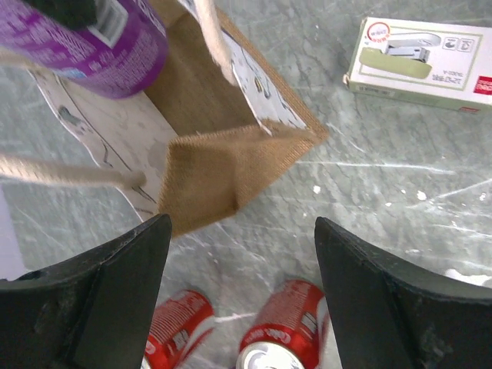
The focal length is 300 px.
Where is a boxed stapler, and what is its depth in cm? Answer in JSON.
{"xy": [434, 64], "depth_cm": 23.1}
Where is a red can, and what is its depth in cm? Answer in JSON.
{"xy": [183, 320], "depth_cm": 30.8}
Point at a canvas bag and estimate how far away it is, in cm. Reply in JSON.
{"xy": [190, 147], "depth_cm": 19.5}
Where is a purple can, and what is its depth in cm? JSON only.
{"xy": [115, 58], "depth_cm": 16.0}
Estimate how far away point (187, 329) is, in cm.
30.4
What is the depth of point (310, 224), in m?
0.313
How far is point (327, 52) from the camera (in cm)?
29.3
